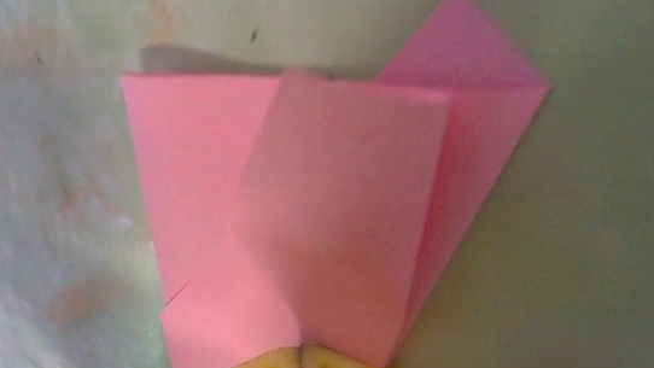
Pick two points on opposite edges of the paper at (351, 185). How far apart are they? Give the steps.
Physical span ≈ 4.8 cm
Endpoints: (334, 82), (382, 366)
Apparent span = √((382 - 334)² + (366 - 82)²) = 288 px
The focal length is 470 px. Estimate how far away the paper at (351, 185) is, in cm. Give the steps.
Distance from the camera = focal length · physical span / apparent span = 470 · 4.8 / 288 = 7.8 cm
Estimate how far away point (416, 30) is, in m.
0.06
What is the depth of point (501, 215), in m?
0.06
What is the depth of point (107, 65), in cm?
11.4
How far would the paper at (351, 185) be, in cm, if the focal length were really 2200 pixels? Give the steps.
Distance from the camera = focal length · physical span / apparent span = 2200 · 4.8 / 288 = 36.7 cm
